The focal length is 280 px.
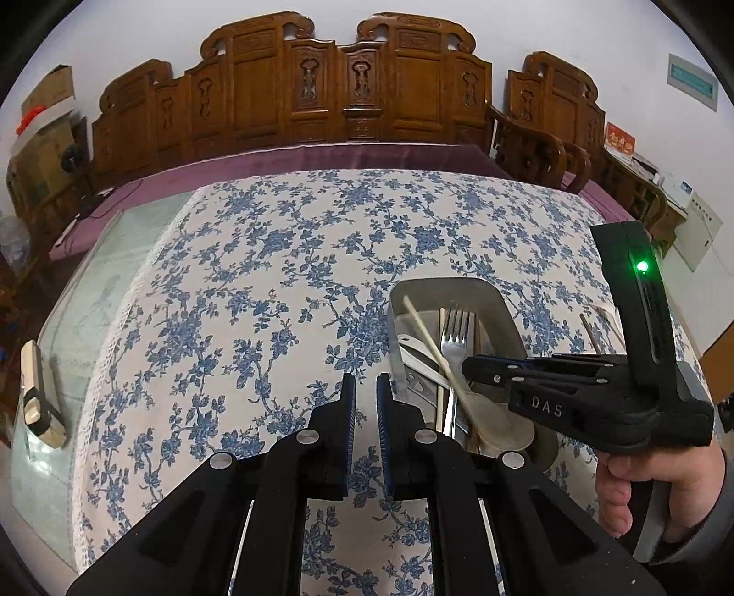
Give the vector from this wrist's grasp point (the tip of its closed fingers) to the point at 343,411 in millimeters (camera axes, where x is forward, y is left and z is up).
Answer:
(-34, 8, -1)

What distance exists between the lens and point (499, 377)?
0.169 metres

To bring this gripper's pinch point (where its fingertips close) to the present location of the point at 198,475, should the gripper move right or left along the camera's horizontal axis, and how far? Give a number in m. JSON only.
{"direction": "left", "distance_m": 0.046}

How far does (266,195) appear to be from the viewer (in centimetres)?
50.5

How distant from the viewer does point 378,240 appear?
1.355ft

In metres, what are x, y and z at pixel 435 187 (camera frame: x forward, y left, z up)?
(0.541, -0.145, 0.262)

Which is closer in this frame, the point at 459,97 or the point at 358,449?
the point at 358,449

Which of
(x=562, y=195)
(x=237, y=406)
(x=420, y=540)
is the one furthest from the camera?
(x=562, y=195)

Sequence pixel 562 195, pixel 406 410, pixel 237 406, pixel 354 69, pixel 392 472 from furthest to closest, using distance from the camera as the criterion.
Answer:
pixel 354 69
pixel 562 195
pixel 237 406
pixel 406 410
pixel 392 472

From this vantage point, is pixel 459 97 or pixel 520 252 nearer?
pixel 520 252

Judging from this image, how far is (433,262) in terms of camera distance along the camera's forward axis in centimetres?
38.5

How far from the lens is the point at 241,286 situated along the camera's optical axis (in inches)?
13.65

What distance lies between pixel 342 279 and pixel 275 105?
108.2cm

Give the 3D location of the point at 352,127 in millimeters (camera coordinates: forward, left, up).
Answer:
(1019, 62, 790)

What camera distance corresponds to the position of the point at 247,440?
0.745 feet

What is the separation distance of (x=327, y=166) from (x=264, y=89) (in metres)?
0.555

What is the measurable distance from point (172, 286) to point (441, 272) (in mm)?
391

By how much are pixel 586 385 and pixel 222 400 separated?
300mm

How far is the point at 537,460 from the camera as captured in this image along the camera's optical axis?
0.198 metres

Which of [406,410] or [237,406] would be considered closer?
[406,410]

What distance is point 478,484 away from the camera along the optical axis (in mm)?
62

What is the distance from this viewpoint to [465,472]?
0.203 ft

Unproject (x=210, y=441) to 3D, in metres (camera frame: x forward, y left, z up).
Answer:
(0.221, 0.151, -0.125)

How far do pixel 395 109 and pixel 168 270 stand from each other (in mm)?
1104

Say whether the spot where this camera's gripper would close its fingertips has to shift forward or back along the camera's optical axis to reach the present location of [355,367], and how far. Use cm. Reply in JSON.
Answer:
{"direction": "forward", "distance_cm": 15.0}

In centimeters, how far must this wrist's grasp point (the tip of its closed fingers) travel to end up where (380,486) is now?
13.8

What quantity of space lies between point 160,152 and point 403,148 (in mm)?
1171
